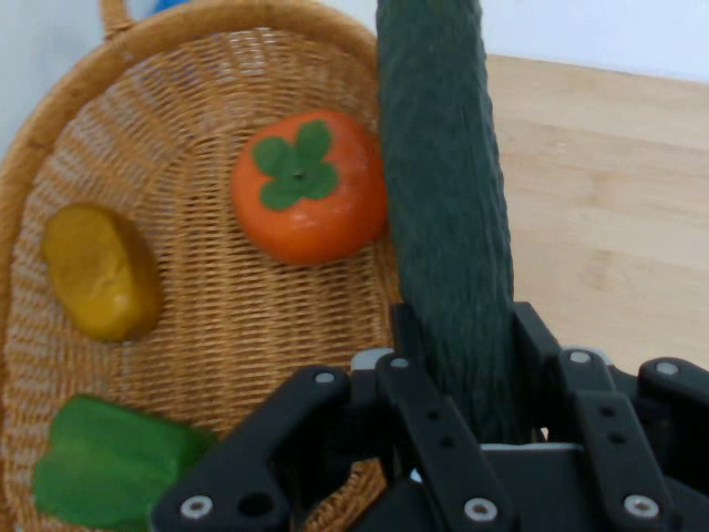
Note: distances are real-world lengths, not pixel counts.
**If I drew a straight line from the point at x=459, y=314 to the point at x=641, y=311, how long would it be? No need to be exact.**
Roughly 23 centimetres.

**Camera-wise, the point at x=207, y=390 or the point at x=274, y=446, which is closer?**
I'd say the point at x=274, y=446.

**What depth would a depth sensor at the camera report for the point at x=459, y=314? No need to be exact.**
The point at x=459, y=314 sits about 17 centimetres away.

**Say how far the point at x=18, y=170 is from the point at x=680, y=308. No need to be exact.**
roughly 39 centimetres

